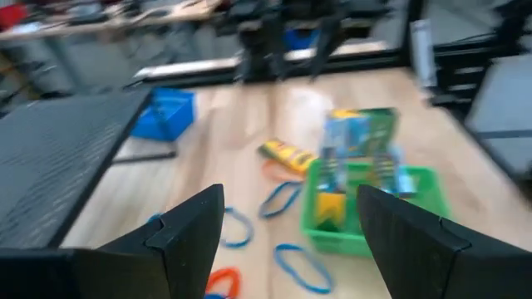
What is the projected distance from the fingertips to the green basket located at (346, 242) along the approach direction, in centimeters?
Approx. 14.3cm

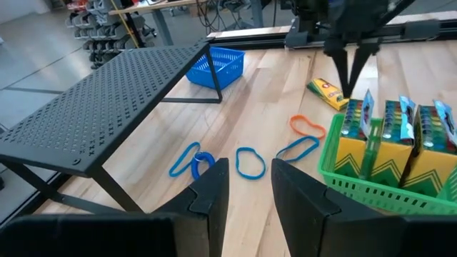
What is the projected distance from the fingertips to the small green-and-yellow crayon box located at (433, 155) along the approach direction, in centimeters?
Approx. 9.4cm

